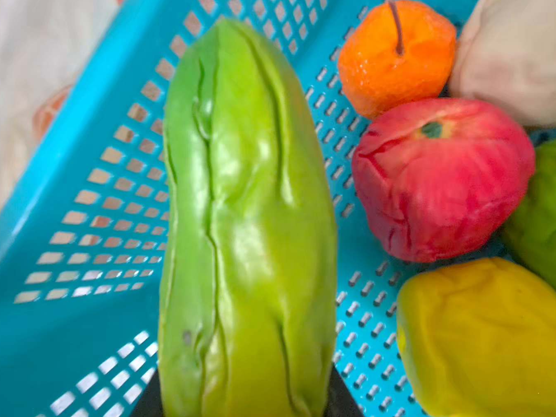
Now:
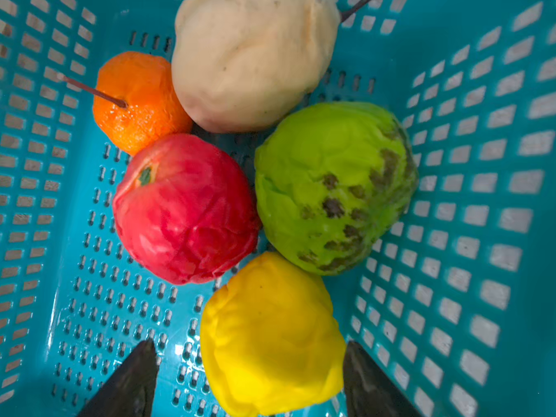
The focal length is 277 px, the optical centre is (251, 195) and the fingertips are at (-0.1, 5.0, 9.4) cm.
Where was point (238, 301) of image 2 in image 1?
[479, 295]
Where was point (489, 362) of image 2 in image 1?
out of view
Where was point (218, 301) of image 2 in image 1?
[440, 285]
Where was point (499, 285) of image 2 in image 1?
out of view
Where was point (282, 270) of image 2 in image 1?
[539, 283]
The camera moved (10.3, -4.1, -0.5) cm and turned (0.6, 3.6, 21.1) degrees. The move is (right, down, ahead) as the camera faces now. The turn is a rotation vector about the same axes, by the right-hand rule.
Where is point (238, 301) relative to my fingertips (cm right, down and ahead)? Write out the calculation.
Same point in image 1: (479, 295)
Lens distortion: small
With the camera's turn undone = (479, 295) rotated by (-0.6, -3.6, -21.1) degrees = (472, 212)
Disparity in x = 472 - 238 = 234 px
Pixels from centre = 472 - 251 = 221 px
Depth = (focal length * move right - pixels from centre * move ahead) / disparity = (277 * 10.3 - 221 * (-0.5)) / 234 = (2853.1 - (-110.5)) / 234 = 2963.6 / 234 = 12.7 cm
Right of the camera ~ -0.6 cm
Down from the camera ~ 4.5 cm
From the fingertips = (right, down, depth) - fingertips = (-0.6, 4.5, 12.7) - (-0.1, 5.0, 9.4) = (-0.5, -0.5, 3.3) cm
Between the fingers? no
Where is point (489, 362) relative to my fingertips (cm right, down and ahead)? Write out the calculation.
Same point in image 1: out of view, so can't triangulate
Depth by eye ~ 7.8 cm
Right of the camera ~ 6.7 cm
Down from the camera ~ 4.4 cm
From the fingertips = (right, down, depth) - fingertips = (6.7, 4.4, 7.8) - (-0.1, 5.0, 9.4) = (6.8, -0.6, -1.6) cm
Between the fingers? no
